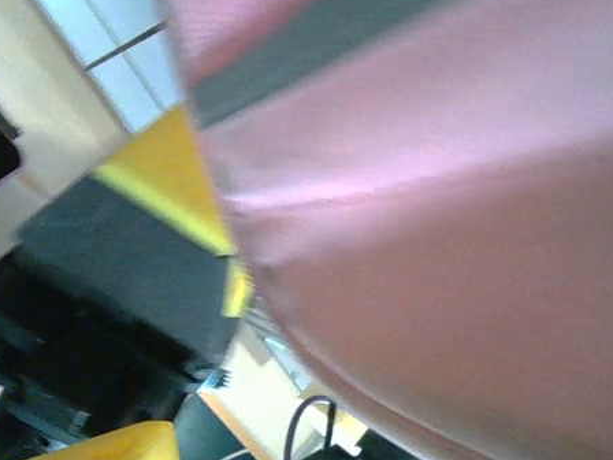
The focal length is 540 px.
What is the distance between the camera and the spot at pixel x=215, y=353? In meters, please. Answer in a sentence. The spot at pixel x=215, y=353 is at a depth of 0.139 metres.
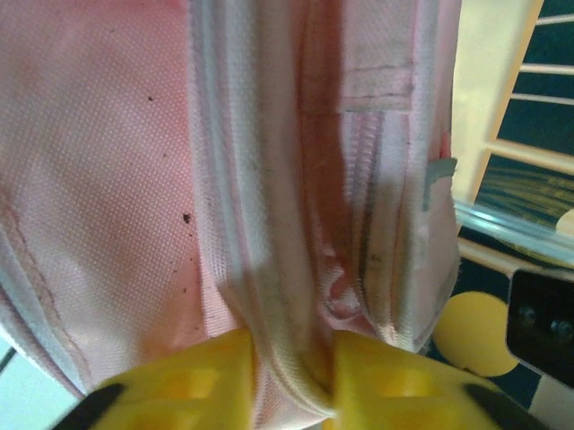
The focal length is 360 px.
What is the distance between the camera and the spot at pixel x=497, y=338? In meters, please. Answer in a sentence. The spot at pixel x=497, y=338 is at a depth of 0.757 metres.
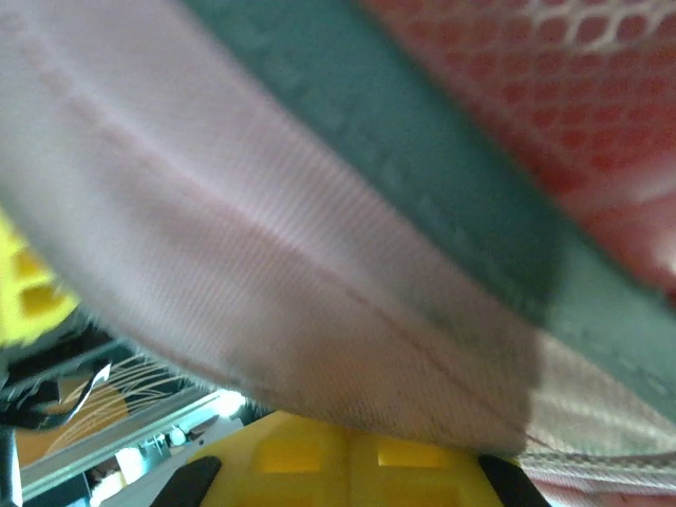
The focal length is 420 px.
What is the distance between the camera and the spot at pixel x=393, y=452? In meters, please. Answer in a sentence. The spot at pixel x=393, y=452 is at a depth of 0.065 metres.
